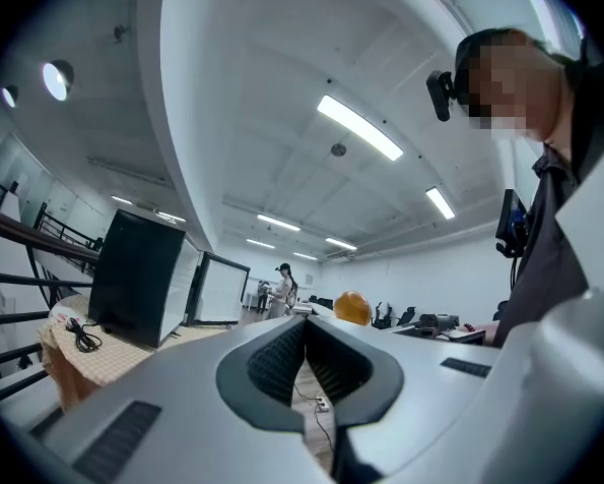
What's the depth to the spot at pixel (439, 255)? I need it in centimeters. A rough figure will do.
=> Roughly 359 cm.
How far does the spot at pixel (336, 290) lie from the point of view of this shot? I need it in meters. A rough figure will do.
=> It's about 6.30 m away.
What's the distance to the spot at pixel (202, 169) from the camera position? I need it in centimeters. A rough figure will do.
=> Estimated at 216 cm.
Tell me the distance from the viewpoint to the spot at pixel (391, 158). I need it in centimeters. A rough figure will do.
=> That's 172 cm.
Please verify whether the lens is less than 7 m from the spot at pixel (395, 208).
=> Yes
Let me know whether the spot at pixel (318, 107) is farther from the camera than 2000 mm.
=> No
